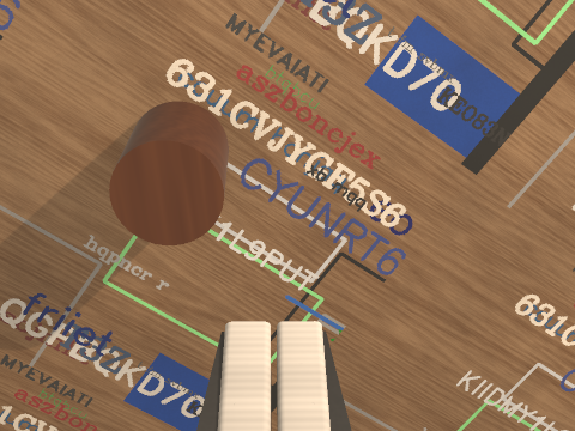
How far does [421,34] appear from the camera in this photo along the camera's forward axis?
0.982ft

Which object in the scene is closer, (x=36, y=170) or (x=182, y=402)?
(x=36, y=170)

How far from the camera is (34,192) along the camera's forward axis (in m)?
0.321

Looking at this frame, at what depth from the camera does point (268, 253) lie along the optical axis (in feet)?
1.107

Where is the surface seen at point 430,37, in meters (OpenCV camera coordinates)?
(0.058, -0.072, 0.300)

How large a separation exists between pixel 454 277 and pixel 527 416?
9.5cm

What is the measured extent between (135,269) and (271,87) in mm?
105

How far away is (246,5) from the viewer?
0.958ft

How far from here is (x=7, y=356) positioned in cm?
35.5

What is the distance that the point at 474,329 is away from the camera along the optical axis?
35.9 cm

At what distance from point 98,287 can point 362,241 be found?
12.3cm

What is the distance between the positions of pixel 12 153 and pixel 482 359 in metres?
0.241

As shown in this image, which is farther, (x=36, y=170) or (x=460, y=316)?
(x=460, y=316)

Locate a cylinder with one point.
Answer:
(171,175)

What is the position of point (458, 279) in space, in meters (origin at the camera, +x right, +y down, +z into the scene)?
(0.080, 0.030, 0.347)

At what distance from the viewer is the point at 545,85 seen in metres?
0.310

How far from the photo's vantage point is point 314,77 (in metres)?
0.305
